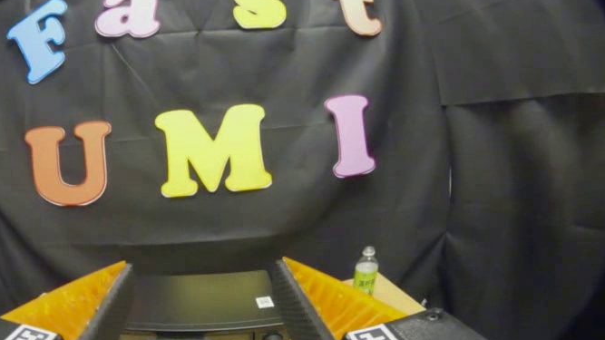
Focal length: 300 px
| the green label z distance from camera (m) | 0.74 |
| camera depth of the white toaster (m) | Not in this picture |
